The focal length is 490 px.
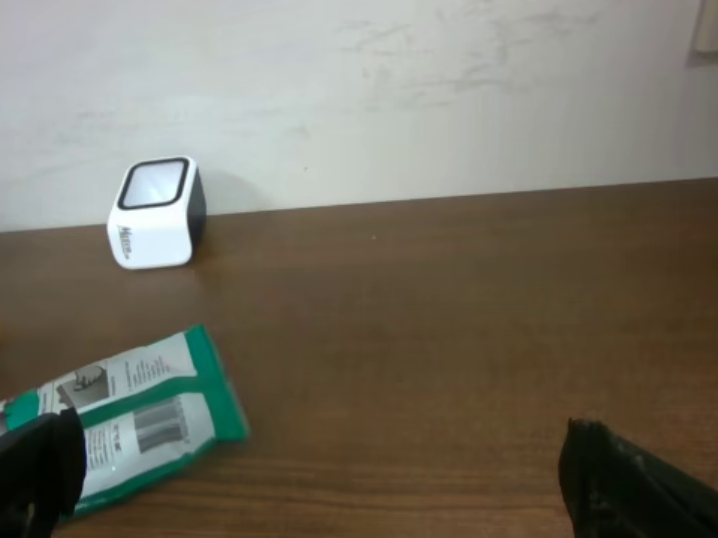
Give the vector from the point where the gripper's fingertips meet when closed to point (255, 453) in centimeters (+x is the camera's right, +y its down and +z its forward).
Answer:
(-5.5, 8.1, 20.4)

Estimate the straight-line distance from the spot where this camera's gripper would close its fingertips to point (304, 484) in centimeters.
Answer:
20.6

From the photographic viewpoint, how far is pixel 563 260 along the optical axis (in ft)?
1.533

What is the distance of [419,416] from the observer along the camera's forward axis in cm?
31.7

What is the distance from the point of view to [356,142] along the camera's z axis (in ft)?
1.919

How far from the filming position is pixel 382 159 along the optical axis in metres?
0.594

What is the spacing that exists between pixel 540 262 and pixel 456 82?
22.4 centimetres

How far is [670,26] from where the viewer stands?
0.519 m

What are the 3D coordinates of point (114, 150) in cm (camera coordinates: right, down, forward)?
(-31.4, -15.3, 59.2)

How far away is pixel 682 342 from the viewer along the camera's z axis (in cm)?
36.1

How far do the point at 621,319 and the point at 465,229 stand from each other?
0.189m

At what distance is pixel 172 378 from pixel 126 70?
40.2 centimetres

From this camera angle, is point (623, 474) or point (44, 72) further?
point (44, 72)

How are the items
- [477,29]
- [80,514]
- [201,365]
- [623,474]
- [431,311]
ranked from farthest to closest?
1. [477,29]
2. [431,311]
3. [201,365]
4. [80,514]
5. [623,474]

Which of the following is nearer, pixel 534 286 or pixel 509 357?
pixel 509 357

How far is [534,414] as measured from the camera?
0.313 metres

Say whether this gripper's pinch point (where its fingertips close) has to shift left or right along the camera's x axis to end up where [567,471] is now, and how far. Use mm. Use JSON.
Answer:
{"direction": "right", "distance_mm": 50}

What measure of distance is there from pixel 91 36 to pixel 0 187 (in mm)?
261

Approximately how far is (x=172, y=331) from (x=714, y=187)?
0.598 m

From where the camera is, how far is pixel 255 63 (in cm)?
54.0

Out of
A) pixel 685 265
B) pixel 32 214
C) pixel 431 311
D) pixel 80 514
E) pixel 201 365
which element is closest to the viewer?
pixel 80 514

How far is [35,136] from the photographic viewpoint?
58.4cm

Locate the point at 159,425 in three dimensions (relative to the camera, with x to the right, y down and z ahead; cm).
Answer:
(-12.8, 10.1, 30.0)

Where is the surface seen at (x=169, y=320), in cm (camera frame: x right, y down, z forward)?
(-17.4, 4.7, 43.0)

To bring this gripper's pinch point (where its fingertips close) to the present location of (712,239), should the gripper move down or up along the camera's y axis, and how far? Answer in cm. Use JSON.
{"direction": "up", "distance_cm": 6.1}

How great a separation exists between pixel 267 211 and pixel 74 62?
289 mm
